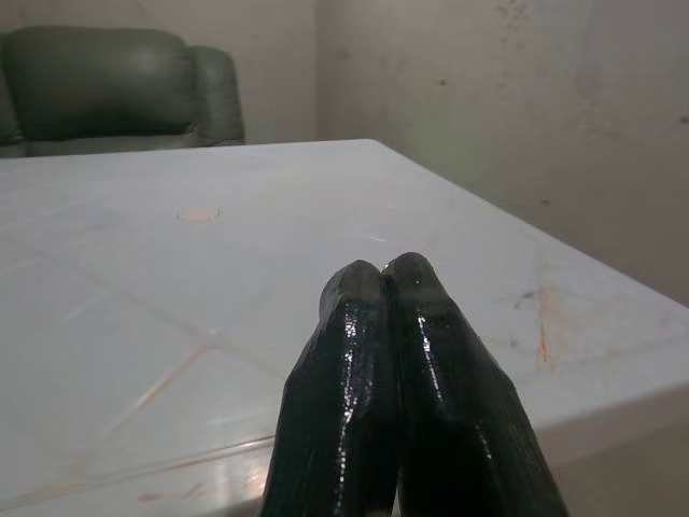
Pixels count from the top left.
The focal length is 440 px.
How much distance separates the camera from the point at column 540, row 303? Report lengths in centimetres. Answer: 37.7 cm
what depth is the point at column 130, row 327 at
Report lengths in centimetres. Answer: 32.8 cm
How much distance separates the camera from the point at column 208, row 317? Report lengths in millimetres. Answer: 344 mm
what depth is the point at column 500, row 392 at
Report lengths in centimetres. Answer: 6.4 cm
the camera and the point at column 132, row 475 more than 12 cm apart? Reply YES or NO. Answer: YES
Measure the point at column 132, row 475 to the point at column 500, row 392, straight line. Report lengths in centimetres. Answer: 21.8 cm
